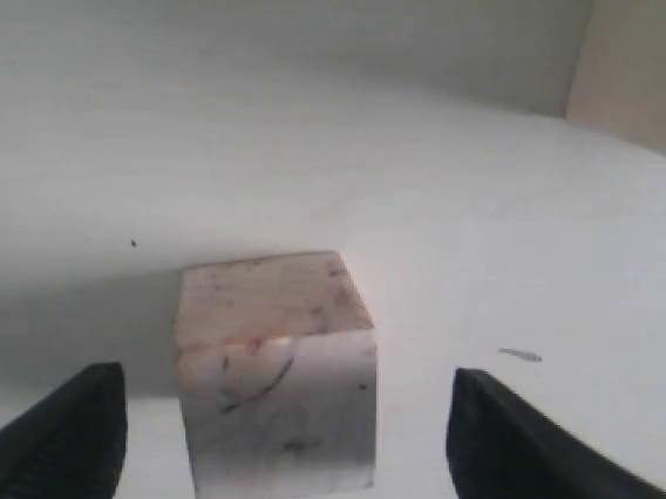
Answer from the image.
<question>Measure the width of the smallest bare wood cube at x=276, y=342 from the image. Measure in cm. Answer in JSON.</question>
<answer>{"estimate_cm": 3.8}</answer>
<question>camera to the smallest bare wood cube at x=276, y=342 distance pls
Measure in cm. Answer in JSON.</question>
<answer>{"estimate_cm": 10.9}</answer>
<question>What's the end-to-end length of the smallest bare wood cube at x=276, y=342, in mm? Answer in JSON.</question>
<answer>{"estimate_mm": 54}</answer>
